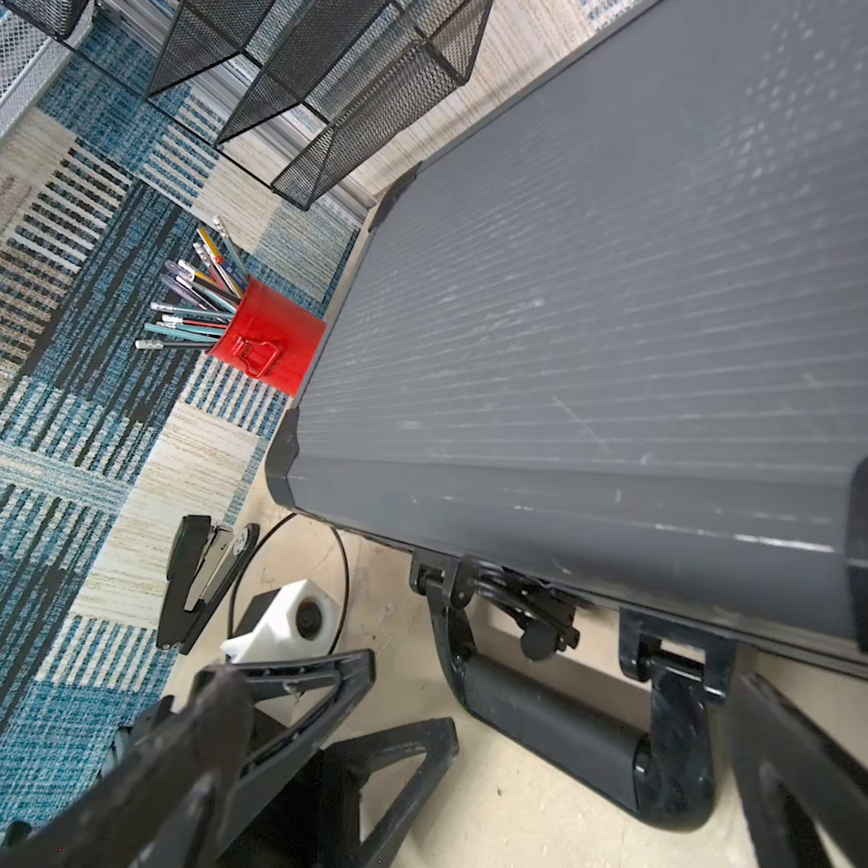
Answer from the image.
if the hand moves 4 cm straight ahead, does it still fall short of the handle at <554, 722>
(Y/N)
Y
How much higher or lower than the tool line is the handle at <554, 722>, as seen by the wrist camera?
9.2 cm down
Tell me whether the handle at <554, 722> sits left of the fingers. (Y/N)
N
